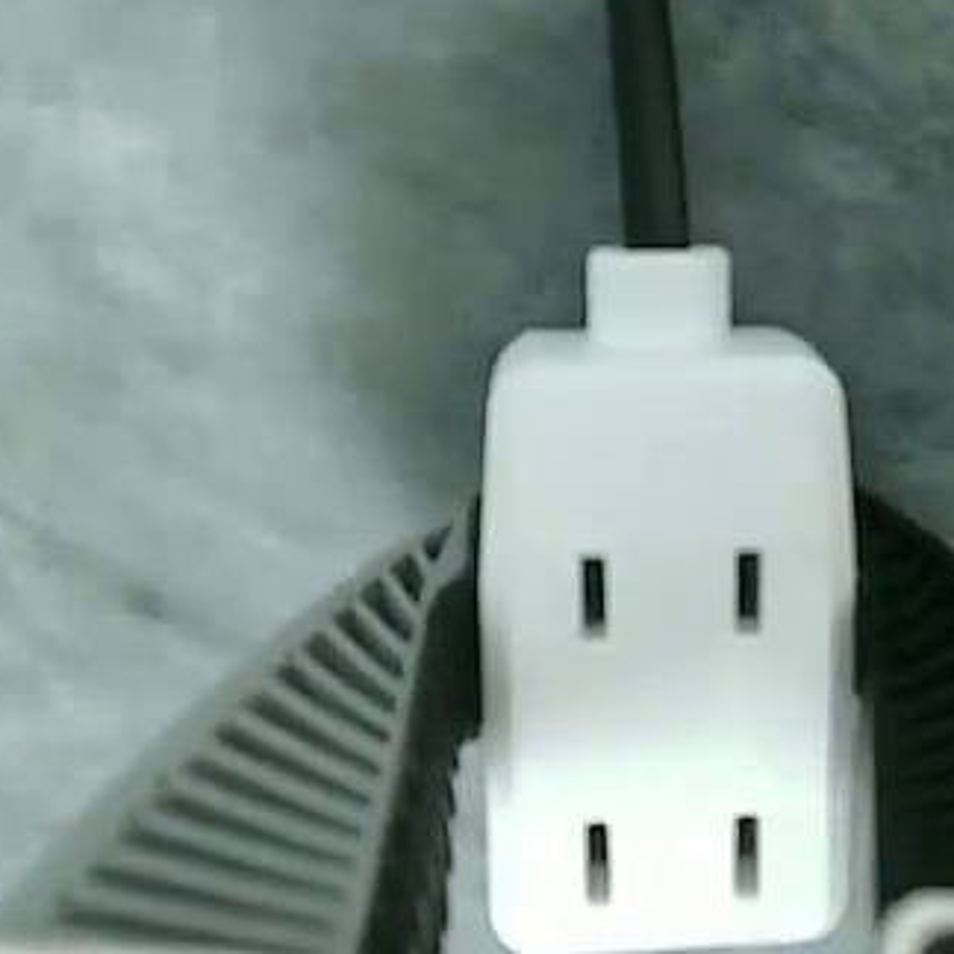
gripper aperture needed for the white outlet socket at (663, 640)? 3 centimetres
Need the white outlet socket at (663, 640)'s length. 5 centimetres
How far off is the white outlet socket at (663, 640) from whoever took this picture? 10 centimetres
